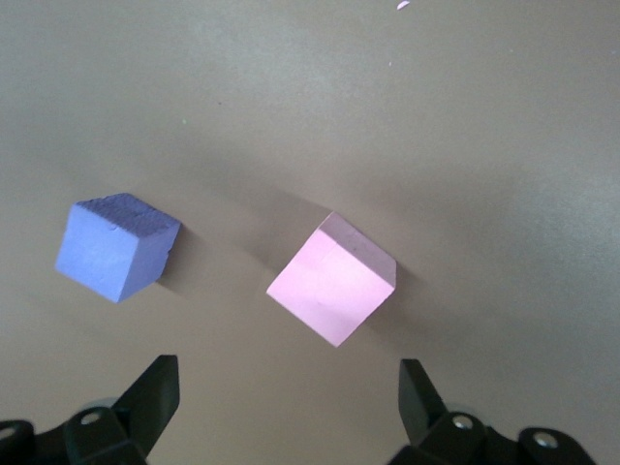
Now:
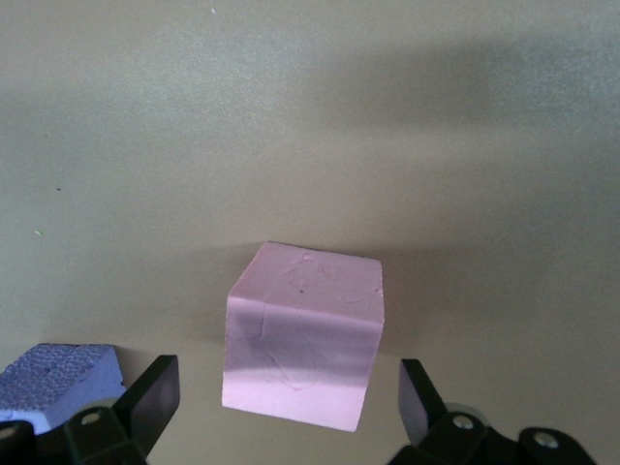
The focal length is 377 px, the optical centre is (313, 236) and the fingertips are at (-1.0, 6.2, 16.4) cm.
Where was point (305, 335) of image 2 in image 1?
[347, 273]
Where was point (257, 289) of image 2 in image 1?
[332, 233]
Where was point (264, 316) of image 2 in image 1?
[331, 250]
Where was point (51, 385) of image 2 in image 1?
[141, 224]
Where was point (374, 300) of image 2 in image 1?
[391, 276]
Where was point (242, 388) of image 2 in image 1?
[286, 287]
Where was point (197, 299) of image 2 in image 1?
[263, 222]
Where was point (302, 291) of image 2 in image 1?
[355, 249]
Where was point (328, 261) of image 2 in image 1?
[368, 243]
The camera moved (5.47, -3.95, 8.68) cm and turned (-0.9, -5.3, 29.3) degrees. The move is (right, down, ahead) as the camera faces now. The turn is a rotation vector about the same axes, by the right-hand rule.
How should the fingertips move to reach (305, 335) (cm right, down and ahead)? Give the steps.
Same point in image 1: (347, 273)
Lens distortion: small
Corrected for the turn = (347, 273) rotated by (0.9, 5.3, -29.3) degrees = (394, 237)
Disparity in y = 237 - 335 = -98 px
Pixels from centre = 237 - 236 = 1 px
Depth = (focal length * move down - pixels from centre * move ahead) / disparity = (377 * (-3.95) - 1 * 8.68) / (-98) = (-1489.15 - 8.68) / (-98) = -1497.83 / (-98) = 15.3 cm
Right of the camera = (x - centre x) * depth / focal length = (305 - 313) * 15.3 / 377 = -0.3 cm
Down from the camera = (y - centre y) * depth / focal length = (335 - 236) * 15.3 / 377 = 4.0 cm
From the fingertips = (right, down, depth) - fingertips = (-0.3, 4.0, 15.3) - (-1.0, 6.2, 16.4) = (0.7, -2.2, -1.1) cm
If I closed now, would that point be between the fingertips? no
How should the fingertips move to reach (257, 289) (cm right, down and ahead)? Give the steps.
Same point in image 1: (332, 233)
Lens distortion: small
Corrected for the turn = (332, 233) rotated by (0.9, 5.3, -29.3) degrees = (360, 210)
Disparity in x = 360 - 257 = 103 px
Pixels from centre = 360 - 313 = 47 px
Depth = (focal length * move right - pixels from centre * move ahead) / disparity = (377 * 5.47 - 47 * 8.68) / 103 = (2062.19 - 407.96) / 103 = 1654.23 / 103 = 16.1 cm
Right of the camera = (x - centre x) * depth / focal length = (257 - 313) * 16.1 / 377 = -2.4 cm
Down from the camera = (y - centre y) * depth / focal length = (289 - 236) * 16.1 / 377 = 2.3 cm
From the fingertips = (right, down, depth) - fingertips = (-2.4, 2.3, 16.1) - (-1.0, 6.2, 16.4) = (-1.4, -3.9, -0.3) cm
If I closed now, would that point be between the fingertips? no
